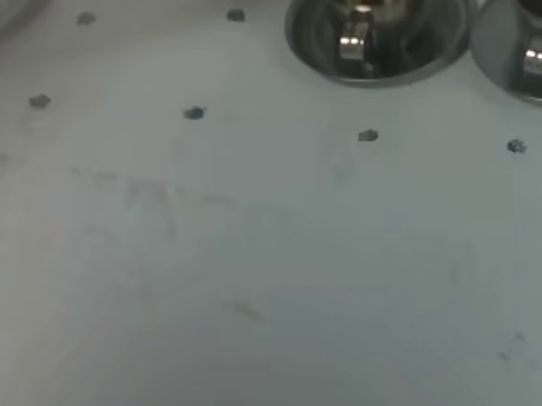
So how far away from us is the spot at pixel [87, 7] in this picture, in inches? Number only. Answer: 23.4
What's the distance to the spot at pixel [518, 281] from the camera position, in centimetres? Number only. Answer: 42.8
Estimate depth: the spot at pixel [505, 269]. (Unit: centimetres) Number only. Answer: 43.3
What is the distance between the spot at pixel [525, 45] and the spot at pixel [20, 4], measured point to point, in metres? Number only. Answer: 0.277
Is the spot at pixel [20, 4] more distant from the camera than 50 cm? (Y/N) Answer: Y
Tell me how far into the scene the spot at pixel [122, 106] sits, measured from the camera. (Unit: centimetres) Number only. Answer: 53.9
